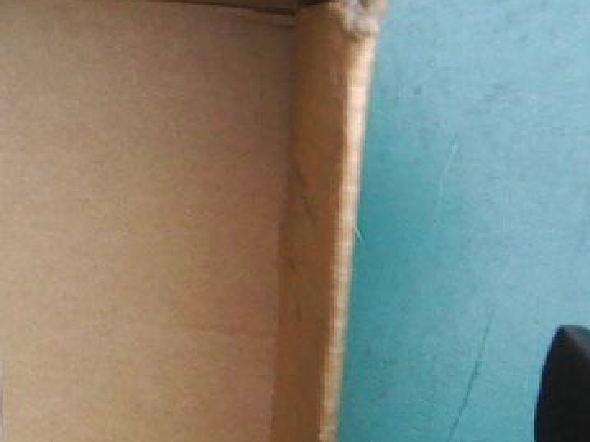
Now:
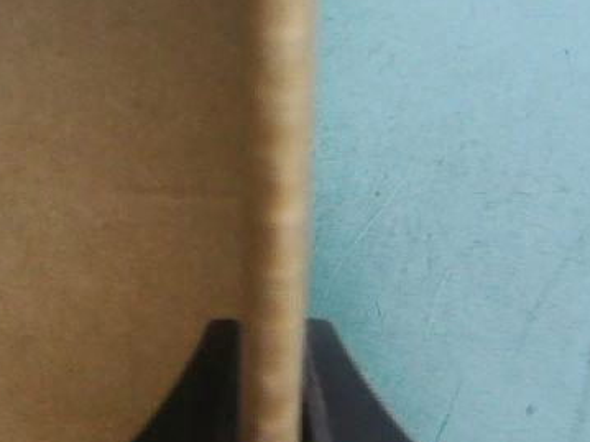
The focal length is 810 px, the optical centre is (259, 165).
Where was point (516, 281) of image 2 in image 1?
[567, 142]
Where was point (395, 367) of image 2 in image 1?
[386, 308]
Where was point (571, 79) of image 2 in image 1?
out of view
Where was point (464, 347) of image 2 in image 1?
[491, 260]
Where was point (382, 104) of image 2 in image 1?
out of view
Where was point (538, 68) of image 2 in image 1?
out of view
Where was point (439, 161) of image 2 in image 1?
out of view
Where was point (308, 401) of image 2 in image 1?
on the gripper
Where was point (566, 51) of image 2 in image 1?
out of view
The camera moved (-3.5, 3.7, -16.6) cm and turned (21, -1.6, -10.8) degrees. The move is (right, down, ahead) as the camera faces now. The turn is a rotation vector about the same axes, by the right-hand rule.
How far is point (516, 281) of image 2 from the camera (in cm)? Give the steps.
Match in image 1: (567, 142)
Lens distortion: small
Without the rotation = (567, 142) rotated by (-21, 1.6, 10.8) degrees = (586, 518)
Disparity in y = 518 - 281 = 237 px
Pixels from centre = 518 - 165 = 353 px
Depth = (focal length * move down - pixels from centre * move ahead) / disparity = (810 * 3.7 - 353 * (-16.6)) / 237 = (2997 - (-5859.8)) / 237 = 8856.8 / 237 = 37.4 cm
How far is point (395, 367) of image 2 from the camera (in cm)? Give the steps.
Match in image 1: (386, 308)
Lens distortion: small
Without the rotation = (386, 308) rotated by (-21, 1.6, 10.8) degrees = (366, 681)
Disparity in y = 681 - 367 = 314 px
Pixels from centre = 681 - 165 = 516 px
Depth = (focal length * move down - pixels from centre * move ahead) / disparity = (810 * 3.7 - 516 * (-16.6)) / 314 = (2997 - (-8565.6)) / 314 = 11562.6 / 314 = 36.8 cm
